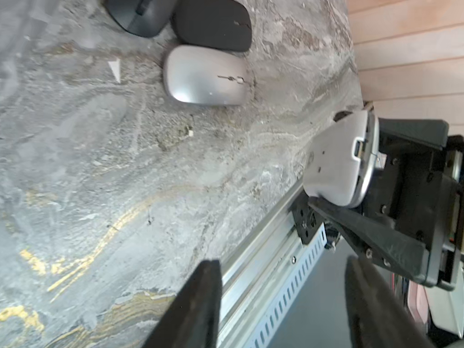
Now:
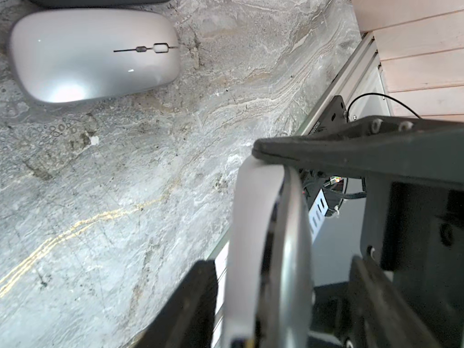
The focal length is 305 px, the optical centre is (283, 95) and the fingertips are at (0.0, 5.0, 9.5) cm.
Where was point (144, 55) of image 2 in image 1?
[230, 82]
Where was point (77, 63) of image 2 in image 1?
[196, 79]
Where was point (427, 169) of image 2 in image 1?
[423, 135]
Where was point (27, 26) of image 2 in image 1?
[177, 52]
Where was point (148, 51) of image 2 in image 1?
[234, 80]
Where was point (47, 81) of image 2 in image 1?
[179, 87]
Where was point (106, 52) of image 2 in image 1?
[213, 76]
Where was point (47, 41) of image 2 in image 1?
[185, 63]
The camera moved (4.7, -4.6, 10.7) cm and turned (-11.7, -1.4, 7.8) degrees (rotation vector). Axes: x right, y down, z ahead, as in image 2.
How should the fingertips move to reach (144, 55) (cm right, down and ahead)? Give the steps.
In image 1: (230, 82)
Lens distortion: small
Without the rotation = (230, 82) rotated by (11.7, 1.4, -7.8) degrees = (231, 26)
Parallax in x = 231 - 144 = 87 px
Pixels from centre = 231 - 283 = -52 px
Depth = (focal length × move right - pixels from centre × move ahead) / parallax = (305 × 4.7 - (-52) × 10.7) / 87 = (1433.5 - (-556.4)) / 87 = 1989.9 / 87 = 22.9 cm
Right of the camera ≈ -10.4 cm
Down from the camera ≈ -2.8 cm
Offset = (right, down, depth) - fingertips = (-10.4, -2.8, 22.9) - (0.0, 5.0, 9.5) = (-10.4, -7.8, 13.4) cm
Between the fingers? no
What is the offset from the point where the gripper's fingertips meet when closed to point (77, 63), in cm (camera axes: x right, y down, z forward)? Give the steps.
In image 1: (196, 79)
Lens distortion: small
Without the rotation = (196, 79) rotated by (11.7, 1.4, -7.8) degrees = (196, 27)
Parallax in x = 196 - 77 = 119 px
Pixels from centre = 196 - 283 = -87 px
Depth = (focal length × move right - pixels from centre × move ahead) / parallax = (305 × 4.7 - (-87) × 10.7) / 119 = (1433.5 - (-930.9)) / 119 = 2364.4 / 119 = 19.9 cm
Right of the camera = (x - centre x) × depth / focal length = (77 - 283) × 19.9 / 305 = -13.4 cm
Down from the camera = (y - centre y) × depth / focal length = (63 - 95) × 19.9 / 305 = -2.1 cm
Offset = (right, down, depth) - fingertips = (-13.4, -2.1, 19.9) - (0.0, 5.0, 9.5) = (-13.4, -7.1, 10.4) cm
Between the fingers? no
